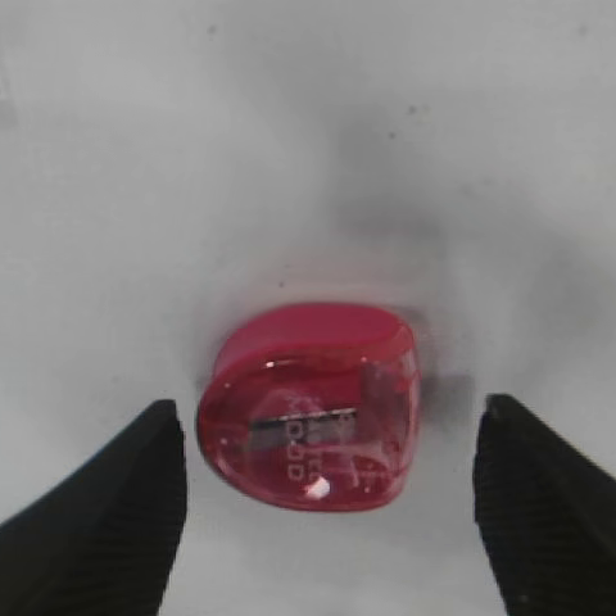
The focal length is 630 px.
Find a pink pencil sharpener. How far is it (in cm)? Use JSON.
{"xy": [306, 407], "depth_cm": 11.1}
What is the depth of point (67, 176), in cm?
11.4
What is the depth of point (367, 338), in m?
0.109
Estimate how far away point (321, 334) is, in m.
0.110
